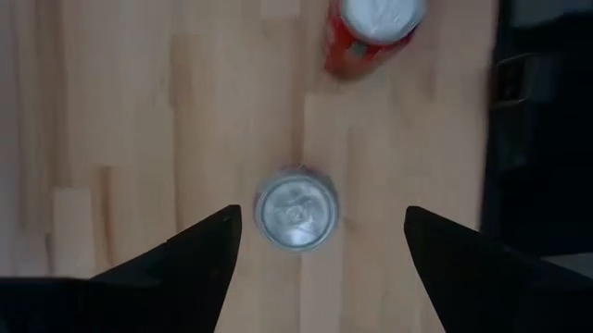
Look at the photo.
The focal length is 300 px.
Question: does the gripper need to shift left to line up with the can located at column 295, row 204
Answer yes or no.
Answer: Yes.

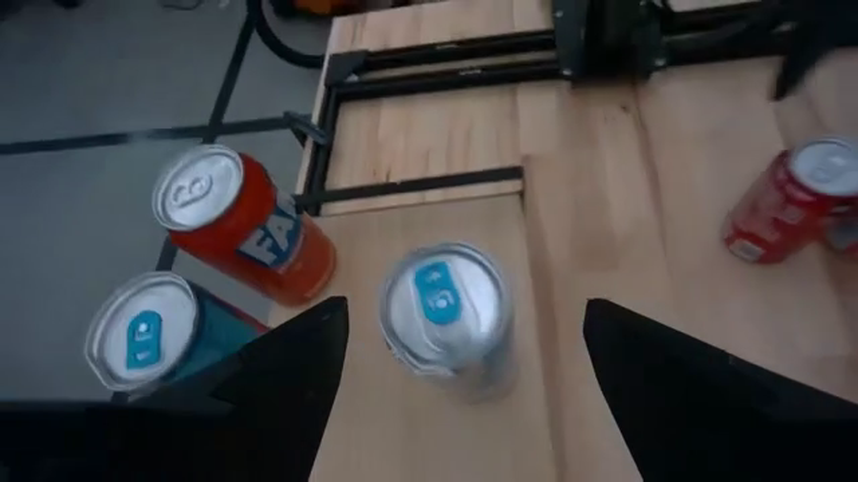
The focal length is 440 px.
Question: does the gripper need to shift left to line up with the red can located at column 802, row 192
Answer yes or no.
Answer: No.

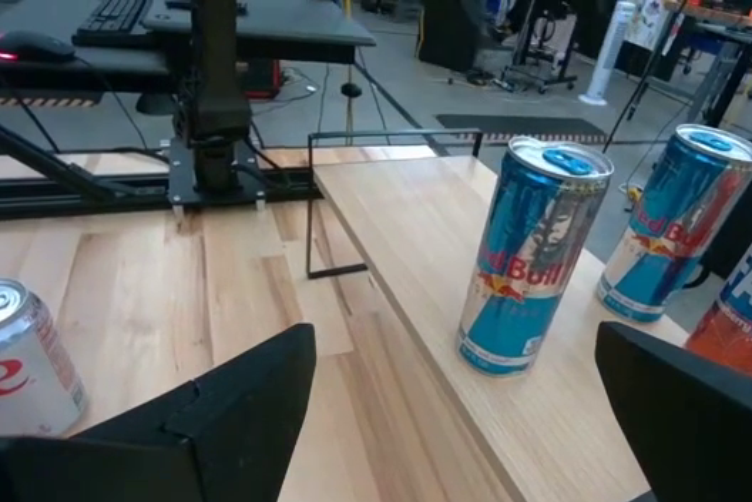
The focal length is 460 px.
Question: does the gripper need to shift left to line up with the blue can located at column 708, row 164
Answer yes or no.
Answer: No.

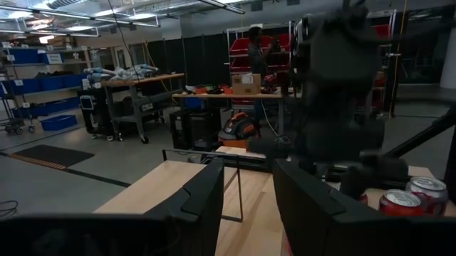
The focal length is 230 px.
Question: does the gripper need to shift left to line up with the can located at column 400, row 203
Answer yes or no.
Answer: No.

